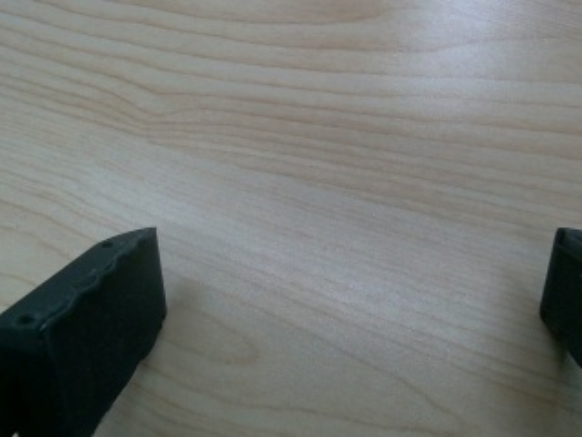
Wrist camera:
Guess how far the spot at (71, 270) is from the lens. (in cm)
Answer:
6.9 centimeters
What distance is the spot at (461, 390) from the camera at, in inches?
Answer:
3.4 inches
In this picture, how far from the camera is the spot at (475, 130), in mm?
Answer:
118 millimeters
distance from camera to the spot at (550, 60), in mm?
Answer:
130 millimeters
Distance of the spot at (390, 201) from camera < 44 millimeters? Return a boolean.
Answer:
false
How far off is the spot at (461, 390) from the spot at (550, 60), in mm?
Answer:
115 millimeters
